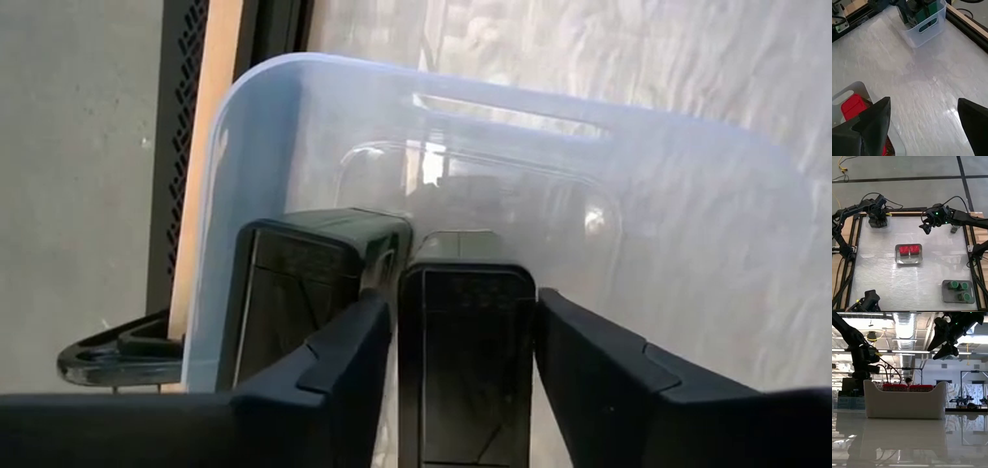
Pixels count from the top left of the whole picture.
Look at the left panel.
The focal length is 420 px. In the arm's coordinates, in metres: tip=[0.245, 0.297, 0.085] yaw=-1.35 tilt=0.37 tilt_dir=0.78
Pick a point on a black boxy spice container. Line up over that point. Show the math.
Black boxy spice container: at (465, 351)
Spot straight below the gripper: (458, 312)
Gap right in the picture ≈ 0.004 m
Gap up in the picture ≈ -0.006 m
Picture right, in the arm's axes = (cos(yaw), sin(yaw)) = (cos(-1.35), sin(-1.35)) = (0.219, -0.976)
Picture up, in the arm's axes = (-sin(yaw), cos(yaw)) = (0.976, 0.219)
Move = gap right * picture right + gap up * picture up = 0.004 * (0.219, -0.976) + (-0.006) * (0.976, 0.219) = (-0.005, -0.005) m
Target = tip + move = (0.245, 0.297) + (-0.005, -0.005) = (0.240, 0.292) m
Distance to move = sqrt((-0.005)^2 + (-0.005)^2) = 0.007 m
Already lined up (within 0.02 m)? 0.007 < 0.02, so yes
